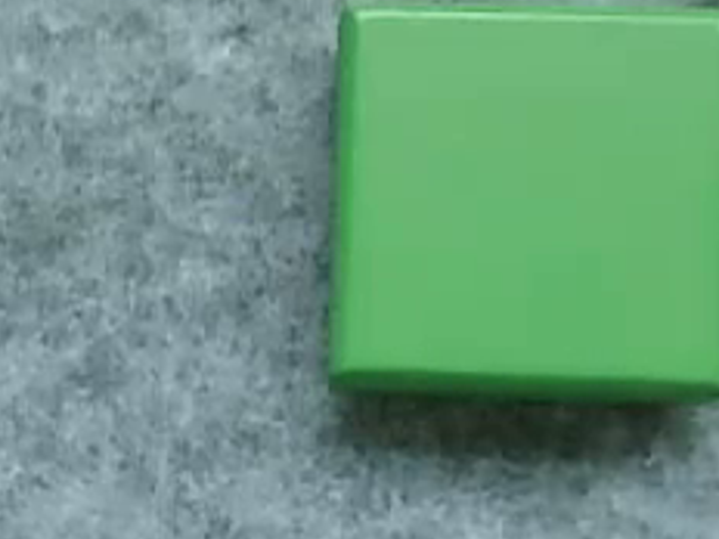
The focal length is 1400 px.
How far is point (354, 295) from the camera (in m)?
0.125
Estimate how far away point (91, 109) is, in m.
0.138
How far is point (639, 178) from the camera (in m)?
0.124
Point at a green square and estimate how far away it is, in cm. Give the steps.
Pixel: (531, 202)
Edges: (532, 397), (536, 6)
Size in the image = √((536 - 532)² + (397 - 6)²) = 391 px
Actual size ≈ 3.5 cm
Distance from the camera = focal length · actual size / size in the image = 1400 · 3.5 / 391 = 12.5 cm
